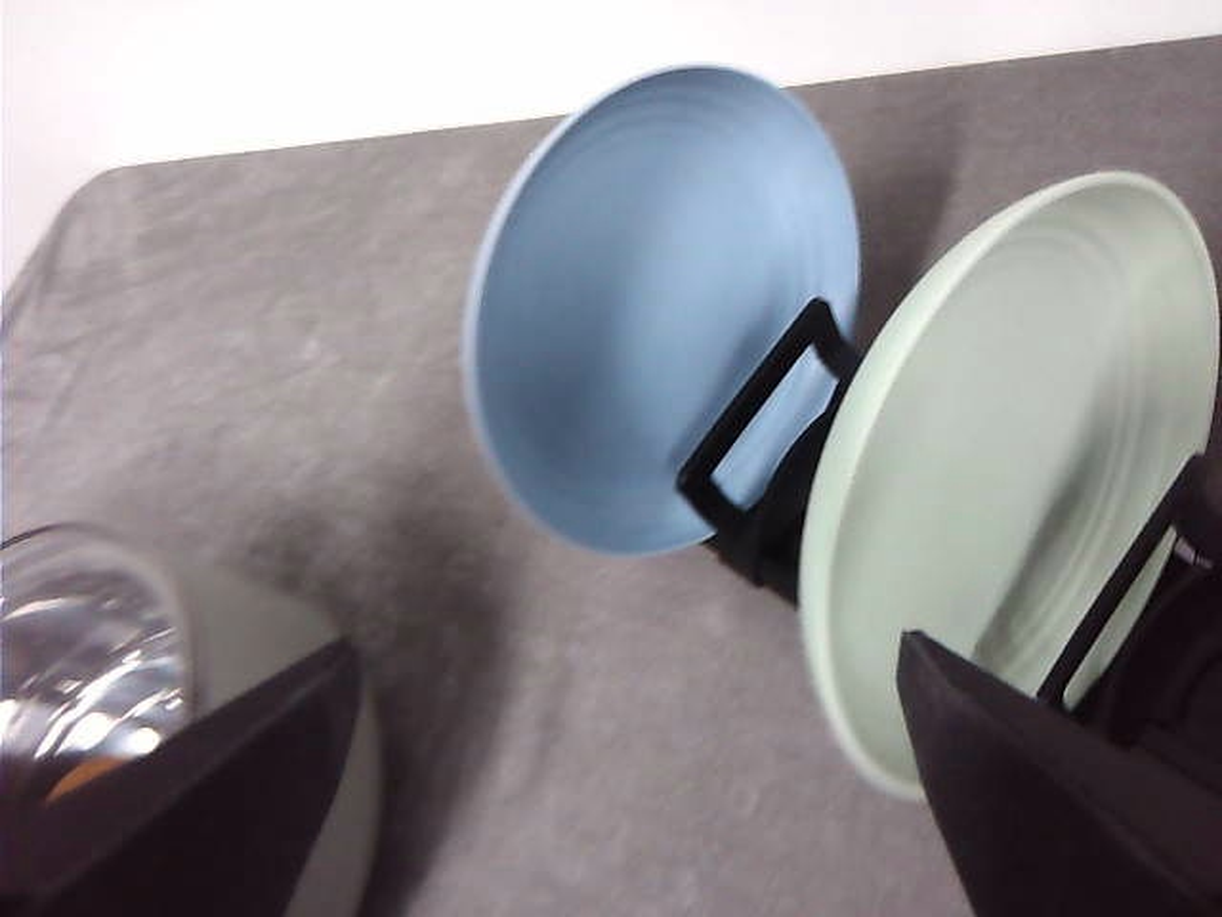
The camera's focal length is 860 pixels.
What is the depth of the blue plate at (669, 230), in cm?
34.0
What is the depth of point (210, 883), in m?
0.088
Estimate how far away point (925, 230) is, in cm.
46.1
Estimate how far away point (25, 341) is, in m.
0.771
